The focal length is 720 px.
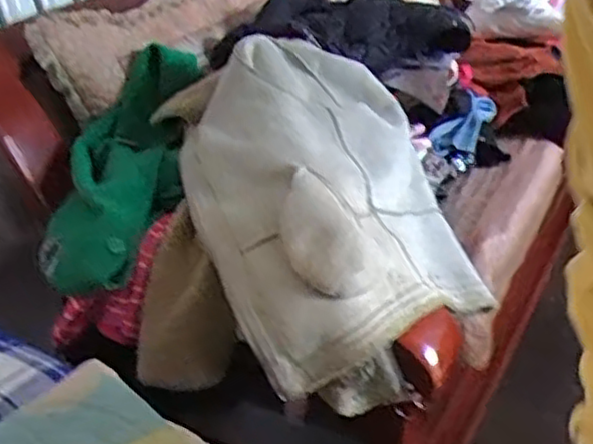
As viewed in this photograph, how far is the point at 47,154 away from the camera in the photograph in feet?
3.951

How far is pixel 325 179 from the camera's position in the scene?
957 mm

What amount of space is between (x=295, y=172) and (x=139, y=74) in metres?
0.445

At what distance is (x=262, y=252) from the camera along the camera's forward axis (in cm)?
90.0

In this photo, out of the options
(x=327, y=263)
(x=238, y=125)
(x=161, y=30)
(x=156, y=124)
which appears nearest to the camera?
(x=327, y=263)

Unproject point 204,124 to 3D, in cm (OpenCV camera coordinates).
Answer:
(-13.5, -14.4, 106.4)

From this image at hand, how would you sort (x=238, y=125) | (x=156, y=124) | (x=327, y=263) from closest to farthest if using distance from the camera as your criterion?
(x=327, y=263), (x=238, y=125), (x=156, y=124)

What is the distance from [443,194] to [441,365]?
523mm

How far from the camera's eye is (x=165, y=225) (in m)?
0.989

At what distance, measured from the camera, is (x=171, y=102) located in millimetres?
1199

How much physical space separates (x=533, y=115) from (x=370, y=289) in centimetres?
89.7

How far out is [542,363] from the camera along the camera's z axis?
1487mm

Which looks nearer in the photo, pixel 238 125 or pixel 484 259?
pixel 238 125

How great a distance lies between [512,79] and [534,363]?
24.54 inches

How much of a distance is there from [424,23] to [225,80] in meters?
0.501

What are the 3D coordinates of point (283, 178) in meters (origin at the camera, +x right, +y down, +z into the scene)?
(-0.016, -0.057, 0.942)

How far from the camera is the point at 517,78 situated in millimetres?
1586

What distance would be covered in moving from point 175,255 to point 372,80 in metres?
0.457

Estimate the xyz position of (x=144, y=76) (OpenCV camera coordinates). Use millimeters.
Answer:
(-263, -253, 1251)

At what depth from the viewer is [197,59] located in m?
1.335

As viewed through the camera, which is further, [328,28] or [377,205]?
[328,28]

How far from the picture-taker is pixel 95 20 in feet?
4.048

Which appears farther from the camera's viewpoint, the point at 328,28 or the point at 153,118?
the point at 328,28
